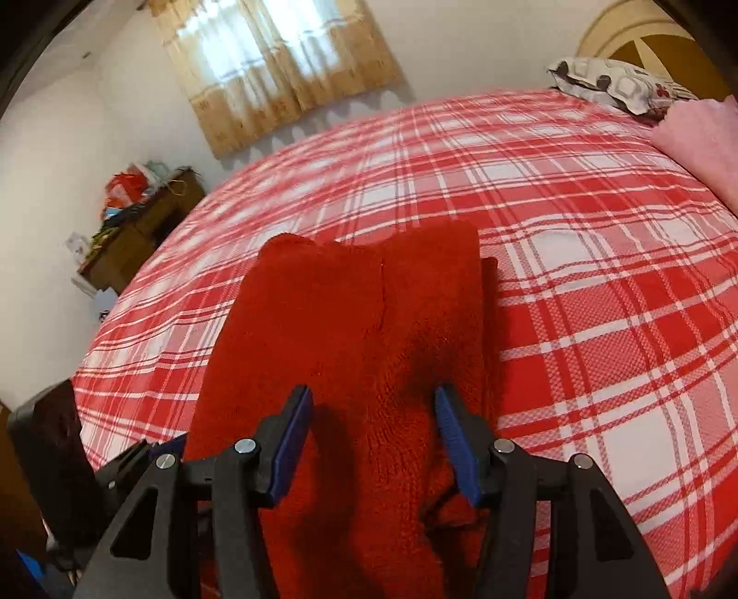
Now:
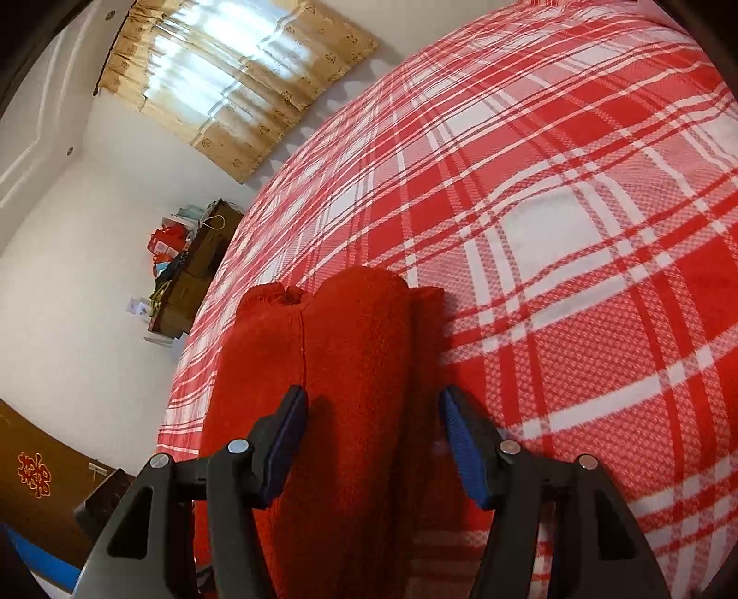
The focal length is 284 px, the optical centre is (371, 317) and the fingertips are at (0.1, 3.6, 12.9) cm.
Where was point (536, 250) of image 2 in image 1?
[554, 256]
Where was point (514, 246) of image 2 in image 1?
[540, 252]
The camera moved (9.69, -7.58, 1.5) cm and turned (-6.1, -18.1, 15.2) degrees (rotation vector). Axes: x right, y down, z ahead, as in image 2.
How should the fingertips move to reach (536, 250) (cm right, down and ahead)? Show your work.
In image 1: (554, 256)
Lens distortion: too large to triangulate
Estimated depth ~ 10.9 cm
Right of the camera ~ 7.4 cm
Down from the camera ~ -3.0 cm
From the fingertips = (right, down, depth) - fingertips = (7.4, -3.0, 10.9) - (0.1, 3.6, 12.9) = (7.3, -6.6, -2.0) cm
Between the fingers? no
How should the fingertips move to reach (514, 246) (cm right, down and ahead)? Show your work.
In image 1: (540, 252)
Lens distortion: too large to triangulate
Estimated depth ~ 11.9 cm
Right of the camera ~ 6.7 cm
Down from the camera ~ -3.3 cm
From the fingertips = (right, down, depth) - fingertips = (6.7, -3.3, 11.9) - (0.1, 3.6, 12.9) = (6.6, -6.9, -1.0) cm
Between the fingers? no
